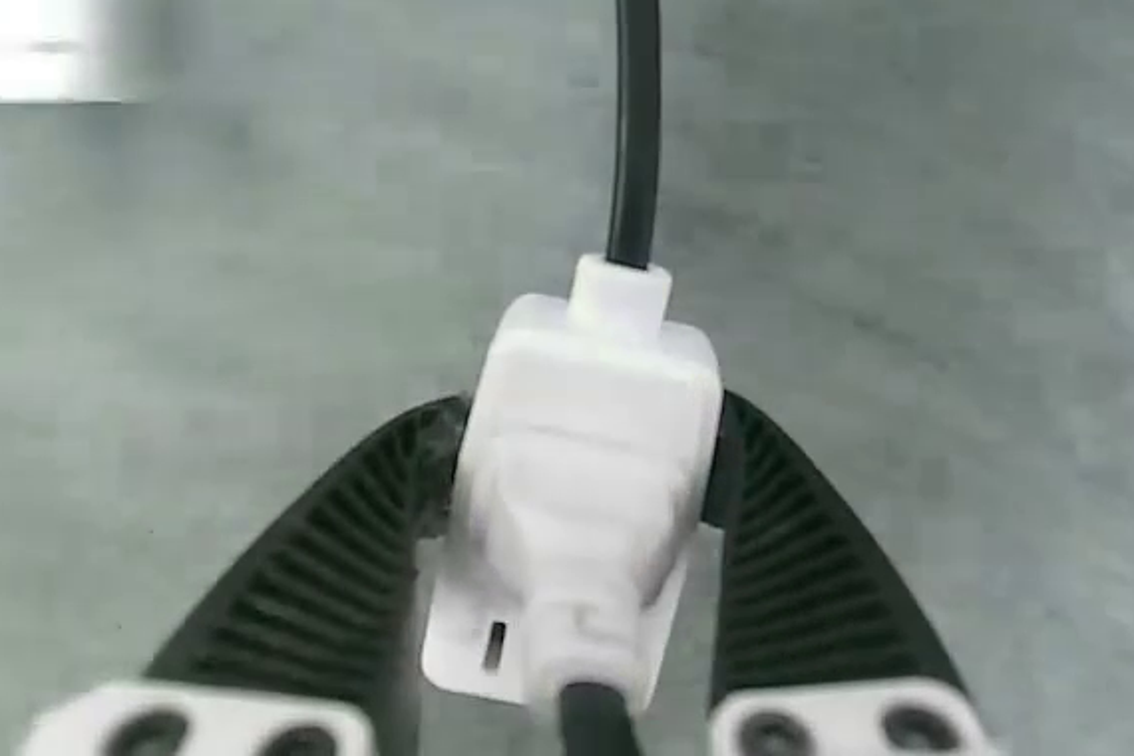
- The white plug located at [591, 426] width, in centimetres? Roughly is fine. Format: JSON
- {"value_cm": 3}
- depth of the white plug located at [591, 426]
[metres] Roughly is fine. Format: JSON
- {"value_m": 0.12}
